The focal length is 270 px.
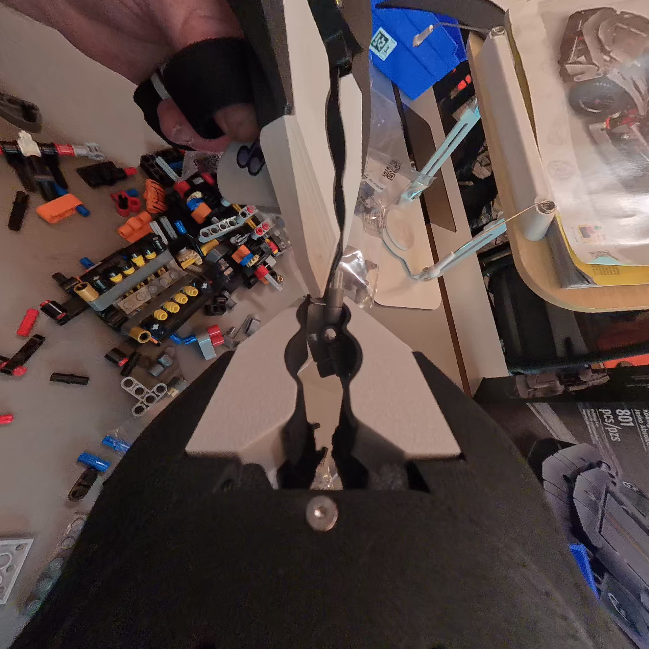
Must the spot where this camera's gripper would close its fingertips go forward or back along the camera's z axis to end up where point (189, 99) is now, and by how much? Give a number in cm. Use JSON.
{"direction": "back", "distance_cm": 4.9}

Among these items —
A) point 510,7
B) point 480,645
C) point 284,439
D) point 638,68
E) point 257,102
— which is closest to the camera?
point 480,645

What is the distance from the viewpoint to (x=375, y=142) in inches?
16.67

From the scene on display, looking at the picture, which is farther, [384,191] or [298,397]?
[384,191]

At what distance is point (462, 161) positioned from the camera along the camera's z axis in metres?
1.95

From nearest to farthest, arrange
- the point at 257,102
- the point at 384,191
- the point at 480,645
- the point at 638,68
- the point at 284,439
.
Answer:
the point at 480,645 < the point at 284,439 < the point at 257,102 < the point at 638,68 < the point at 384,191

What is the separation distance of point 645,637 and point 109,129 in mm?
657

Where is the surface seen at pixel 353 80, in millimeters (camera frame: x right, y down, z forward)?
(13, -112, 125)

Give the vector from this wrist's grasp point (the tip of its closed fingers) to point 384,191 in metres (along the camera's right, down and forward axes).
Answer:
(0.087, -0.178, 0.242)

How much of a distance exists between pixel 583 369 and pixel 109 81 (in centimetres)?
57.2

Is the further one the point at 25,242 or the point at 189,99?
the point at 25,242

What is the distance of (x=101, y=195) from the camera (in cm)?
18.9

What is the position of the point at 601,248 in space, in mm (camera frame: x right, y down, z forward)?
(195, -53, 192)

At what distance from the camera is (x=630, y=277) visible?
18.9 centimetres

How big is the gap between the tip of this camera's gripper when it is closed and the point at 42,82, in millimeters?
242

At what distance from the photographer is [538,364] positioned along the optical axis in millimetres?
1026

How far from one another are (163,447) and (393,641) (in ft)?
0.18

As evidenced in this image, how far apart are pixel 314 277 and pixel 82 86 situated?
244 mm

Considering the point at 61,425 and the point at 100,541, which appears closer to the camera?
the point at 100,541

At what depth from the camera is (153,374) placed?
0.18 metres

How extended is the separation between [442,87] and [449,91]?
0.06 metres

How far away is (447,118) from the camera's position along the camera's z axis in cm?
212.2

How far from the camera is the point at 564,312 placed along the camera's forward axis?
1.01 m

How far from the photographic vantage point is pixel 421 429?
2.70 inches

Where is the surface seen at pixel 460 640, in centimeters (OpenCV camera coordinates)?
(1.8, 4.3, 3.7)

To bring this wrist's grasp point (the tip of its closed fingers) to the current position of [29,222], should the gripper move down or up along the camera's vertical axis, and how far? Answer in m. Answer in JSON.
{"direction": "up", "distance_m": 0.046}

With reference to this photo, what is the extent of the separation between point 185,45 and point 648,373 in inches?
18.65
